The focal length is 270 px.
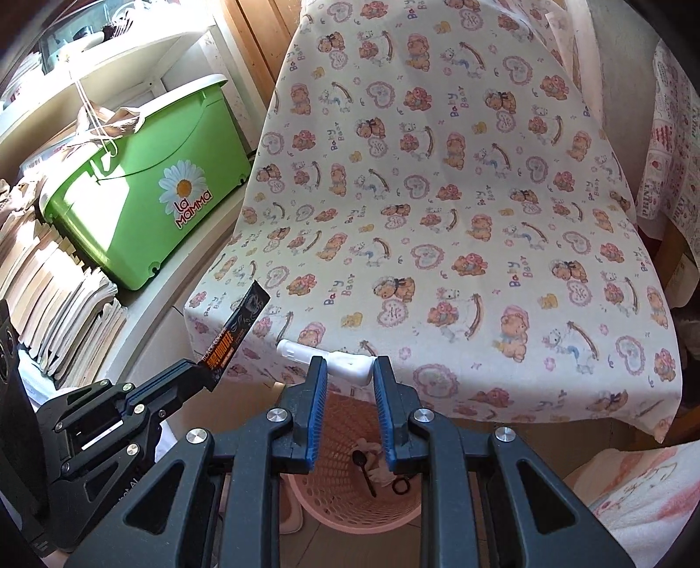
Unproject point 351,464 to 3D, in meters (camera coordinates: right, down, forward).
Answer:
(0.004, 0.359, 0.487)

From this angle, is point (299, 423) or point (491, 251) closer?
point (299, 423)

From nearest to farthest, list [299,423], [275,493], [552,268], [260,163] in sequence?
1. [275,493]
2. [299,423]
3. [552,268]
4. [260,163]

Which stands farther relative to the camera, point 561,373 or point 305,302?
point 305,302

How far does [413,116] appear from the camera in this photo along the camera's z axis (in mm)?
260

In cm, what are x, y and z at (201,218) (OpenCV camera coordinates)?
(-29.3, -15.1, 45.9)

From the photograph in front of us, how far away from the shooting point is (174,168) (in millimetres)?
369

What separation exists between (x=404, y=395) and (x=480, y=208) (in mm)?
261

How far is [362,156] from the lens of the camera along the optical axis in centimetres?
31.9

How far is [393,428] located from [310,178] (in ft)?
1.212

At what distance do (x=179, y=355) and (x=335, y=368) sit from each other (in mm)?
398

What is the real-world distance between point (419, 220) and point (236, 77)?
1.695 ft

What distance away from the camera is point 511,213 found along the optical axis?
25.3cm

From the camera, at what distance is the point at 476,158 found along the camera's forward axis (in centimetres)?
27.3

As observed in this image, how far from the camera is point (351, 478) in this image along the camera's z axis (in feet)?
1.529

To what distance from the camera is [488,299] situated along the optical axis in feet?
0.640

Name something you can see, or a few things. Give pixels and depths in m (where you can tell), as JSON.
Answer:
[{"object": "pink basket", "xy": [332, 507], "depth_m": 0.319}, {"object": "white plastic tube", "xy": [332, 361]}]

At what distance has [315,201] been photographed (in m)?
0.382
